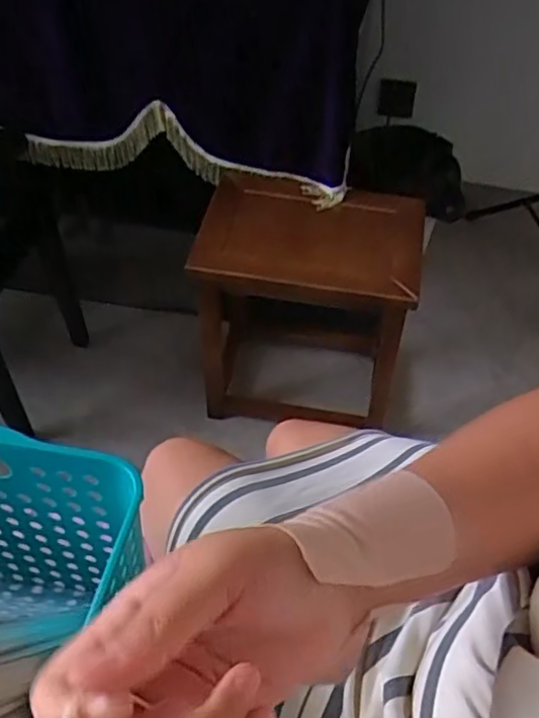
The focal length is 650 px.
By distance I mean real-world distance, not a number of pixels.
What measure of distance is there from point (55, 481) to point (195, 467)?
0.580ft

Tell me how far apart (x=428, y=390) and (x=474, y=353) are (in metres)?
0.164

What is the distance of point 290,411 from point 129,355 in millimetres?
377

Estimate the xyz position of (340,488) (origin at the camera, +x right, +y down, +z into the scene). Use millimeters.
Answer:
(63, 116, 563)

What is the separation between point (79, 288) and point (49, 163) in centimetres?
32.2

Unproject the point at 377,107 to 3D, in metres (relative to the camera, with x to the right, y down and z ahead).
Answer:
(0.265, -0.589, 1.694)

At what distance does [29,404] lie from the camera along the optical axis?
1.385 m

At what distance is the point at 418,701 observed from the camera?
0.336m

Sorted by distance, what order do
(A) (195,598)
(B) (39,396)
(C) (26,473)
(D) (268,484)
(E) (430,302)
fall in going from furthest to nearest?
(E) (430,302) > (B) (39,396) > (D) (268,484) > (C) (26,473) > (A) (195,598)

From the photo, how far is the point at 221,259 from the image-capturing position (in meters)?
1.124

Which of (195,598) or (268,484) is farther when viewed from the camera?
(268,484)

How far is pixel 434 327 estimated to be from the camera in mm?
1590

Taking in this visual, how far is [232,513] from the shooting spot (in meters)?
0.515

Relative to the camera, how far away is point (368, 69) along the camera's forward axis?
61.78 inches

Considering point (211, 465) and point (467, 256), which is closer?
point (211, 465)

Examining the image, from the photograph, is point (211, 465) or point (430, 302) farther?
point (430, 302)

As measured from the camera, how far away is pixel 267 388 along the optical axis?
1434 millimetres

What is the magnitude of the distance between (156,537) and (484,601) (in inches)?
12.74

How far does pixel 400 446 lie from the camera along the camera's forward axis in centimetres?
63.5

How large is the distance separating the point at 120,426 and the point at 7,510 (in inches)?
38.66

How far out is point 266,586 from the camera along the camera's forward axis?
221 mm

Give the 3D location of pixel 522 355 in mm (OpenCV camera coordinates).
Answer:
(663, -3, 1698)

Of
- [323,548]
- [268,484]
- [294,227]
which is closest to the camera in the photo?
[323,548]
